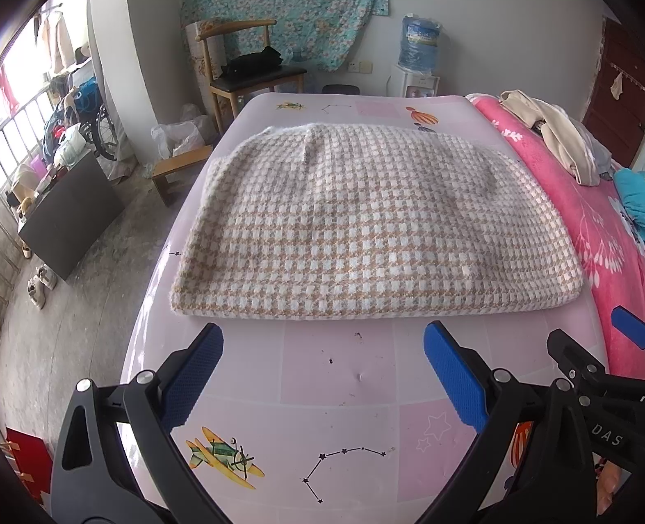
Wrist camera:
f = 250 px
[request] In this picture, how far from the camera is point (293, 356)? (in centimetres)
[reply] Close to 20.7 cm.
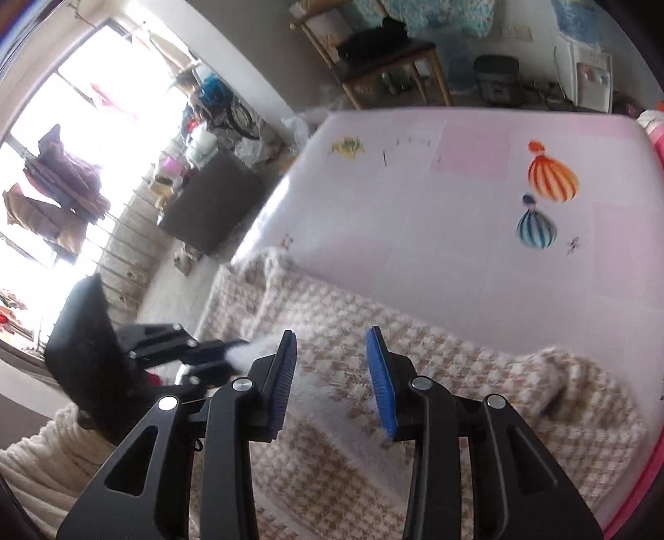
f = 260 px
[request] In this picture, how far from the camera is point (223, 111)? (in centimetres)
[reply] Close to 147.7 cm.
